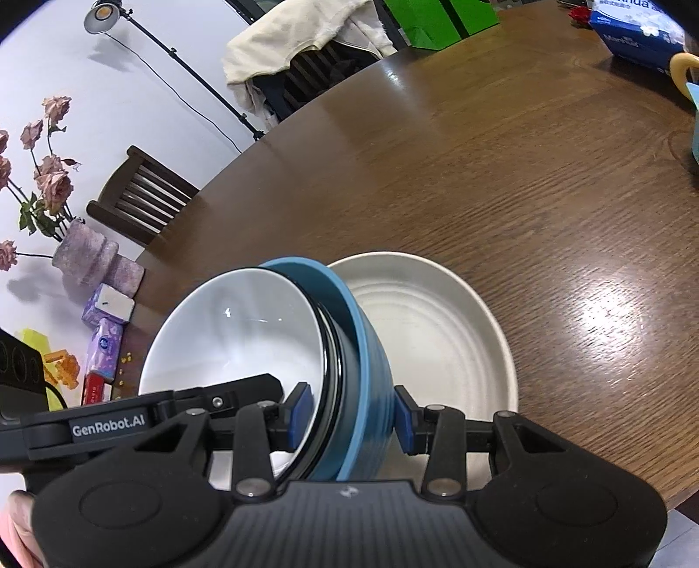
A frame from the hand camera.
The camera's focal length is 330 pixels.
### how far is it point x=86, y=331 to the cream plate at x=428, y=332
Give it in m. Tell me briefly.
Approximately 0.833 m.

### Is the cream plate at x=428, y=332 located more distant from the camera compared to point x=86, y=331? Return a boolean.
False

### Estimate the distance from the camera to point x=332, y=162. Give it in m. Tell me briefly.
0.416 m from the camera.

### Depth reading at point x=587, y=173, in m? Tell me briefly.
0.207 m, roughly.

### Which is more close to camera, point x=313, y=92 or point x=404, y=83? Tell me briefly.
I'd say point x=404, y=83.

